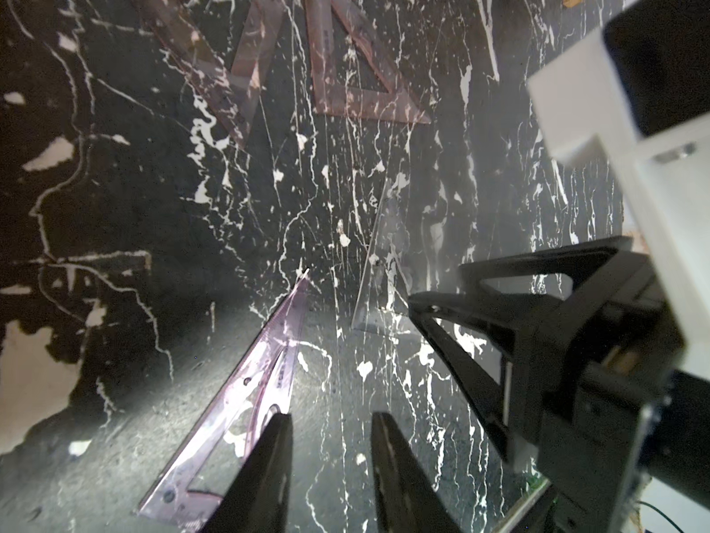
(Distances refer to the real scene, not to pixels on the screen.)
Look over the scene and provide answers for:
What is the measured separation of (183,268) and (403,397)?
0.507 ft

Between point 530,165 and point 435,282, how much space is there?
0.167 metres

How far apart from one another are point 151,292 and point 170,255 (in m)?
0.015

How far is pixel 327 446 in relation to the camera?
16.6 centimetres

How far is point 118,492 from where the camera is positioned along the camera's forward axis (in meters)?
0.108

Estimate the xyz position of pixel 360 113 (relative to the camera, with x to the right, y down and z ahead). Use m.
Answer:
(0.002, -0.081, 0.168)

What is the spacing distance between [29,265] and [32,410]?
0.148ft

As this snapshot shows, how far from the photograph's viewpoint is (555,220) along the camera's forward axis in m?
0.330

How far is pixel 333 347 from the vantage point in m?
0.165

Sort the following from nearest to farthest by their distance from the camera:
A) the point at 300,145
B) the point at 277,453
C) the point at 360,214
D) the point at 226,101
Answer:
the point at 277,453
the point at 226,101
the point at 300,145
the point at 360,214

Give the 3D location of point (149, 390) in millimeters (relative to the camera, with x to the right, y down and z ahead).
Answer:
(-81, 46, 113)

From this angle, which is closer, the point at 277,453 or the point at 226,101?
the point at 277,453

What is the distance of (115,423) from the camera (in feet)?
0.348

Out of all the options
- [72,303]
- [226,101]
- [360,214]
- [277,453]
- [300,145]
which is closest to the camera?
[277,453]

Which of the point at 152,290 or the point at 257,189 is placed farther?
the point at 257,189

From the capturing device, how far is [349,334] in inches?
6.77

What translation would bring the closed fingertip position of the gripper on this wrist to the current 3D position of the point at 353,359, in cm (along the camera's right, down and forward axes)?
(0.5, 0.2, 7.9)

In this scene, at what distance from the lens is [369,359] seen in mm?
182

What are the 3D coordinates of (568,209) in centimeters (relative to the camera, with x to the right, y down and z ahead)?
(23.6, -6.0, 34.9)

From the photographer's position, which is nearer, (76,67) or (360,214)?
(76,67)

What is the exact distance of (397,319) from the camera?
0.635 ft

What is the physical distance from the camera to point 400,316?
19.6cm

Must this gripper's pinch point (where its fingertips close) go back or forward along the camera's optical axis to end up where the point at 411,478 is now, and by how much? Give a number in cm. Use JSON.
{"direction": "back", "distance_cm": 2.6}

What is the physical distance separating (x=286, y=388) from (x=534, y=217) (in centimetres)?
27.7

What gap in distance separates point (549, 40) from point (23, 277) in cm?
42.4

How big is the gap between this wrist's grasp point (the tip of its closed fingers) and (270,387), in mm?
59

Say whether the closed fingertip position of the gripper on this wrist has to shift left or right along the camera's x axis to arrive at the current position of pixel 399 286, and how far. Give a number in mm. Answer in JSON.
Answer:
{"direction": "right", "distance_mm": 34}
